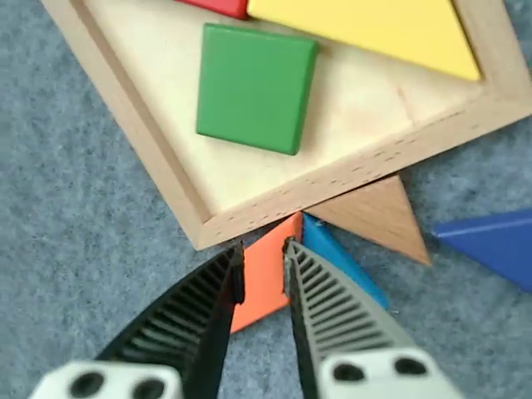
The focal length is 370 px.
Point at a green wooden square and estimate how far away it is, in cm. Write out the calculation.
Pixel: (257, 87)
Endpoints: (244, 145), (262, 31)
Apparent size = √((262 - 244)² + (145 - 31)²) = 115 px
Actual size ≈ 3.5 cm
Distance = focal length · actual size / apparent size = 370 · 3.5 / 115 = 11.3 cm
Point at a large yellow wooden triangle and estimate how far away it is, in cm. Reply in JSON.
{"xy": [375, 30], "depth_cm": 10.3}
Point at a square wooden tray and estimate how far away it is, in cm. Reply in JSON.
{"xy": [131, 117], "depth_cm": 13.4}
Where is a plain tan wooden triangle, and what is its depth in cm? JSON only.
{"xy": [375, 216], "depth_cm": 12.4}
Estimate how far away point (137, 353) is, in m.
0.081
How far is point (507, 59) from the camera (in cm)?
10.0
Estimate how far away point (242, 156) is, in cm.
13.5
